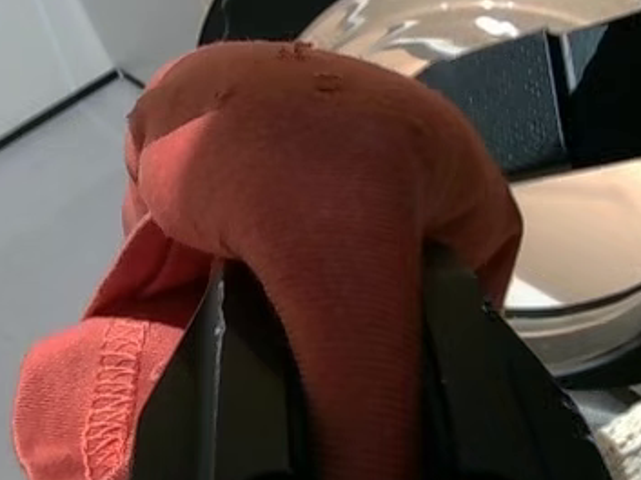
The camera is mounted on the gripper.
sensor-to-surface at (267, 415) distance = 75 mm
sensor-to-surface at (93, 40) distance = 1727 mm
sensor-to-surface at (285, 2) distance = 404 mm
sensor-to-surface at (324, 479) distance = 79 mm
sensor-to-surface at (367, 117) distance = 93 mm
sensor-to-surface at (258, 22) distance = 421 mm
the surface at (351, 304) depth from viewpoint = 83 mm
